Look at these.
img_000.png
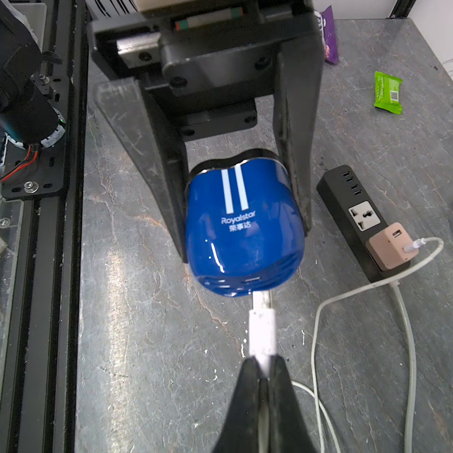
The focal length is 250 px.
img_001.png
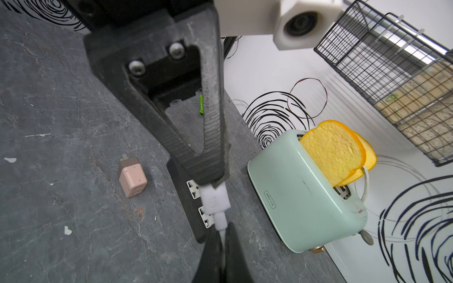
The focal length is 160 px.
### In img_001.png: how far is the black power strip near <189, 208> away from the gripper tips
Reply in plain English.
Estimated at 201 mm.

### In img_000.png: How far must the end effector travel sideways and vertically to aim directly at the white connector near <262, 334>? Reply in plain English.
Shift 1 mm left and 15 mm up.

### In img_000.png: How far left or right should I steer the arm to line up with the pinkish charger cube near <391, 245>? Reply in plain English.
Best guess: 142 mm right.

